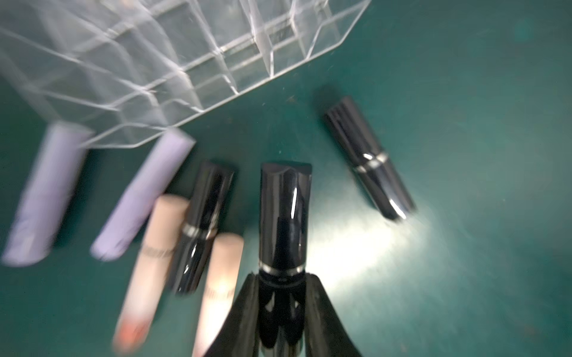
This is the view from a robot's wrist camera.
Q1. Taking depth into account, what's the distance between the spot at (394, 199) and the spot at (470, 41) (meters)?
A1. 0.108 m

Q2. Taking depth into account, what's the distance between the spot at (217, 271) and the spot at (399, 197) (meters)?
A2. 0.116 m

Q3. Taking depth into account, what's the distance between the spot at (265, 322) and the spot at (96, 178) (meters)?
A3. 0.133 m

Q4. I'd like to know which is nearer the camera: the spot at (265, 322) or the spot at (399, 197).
A4. The spot at (265, 322)

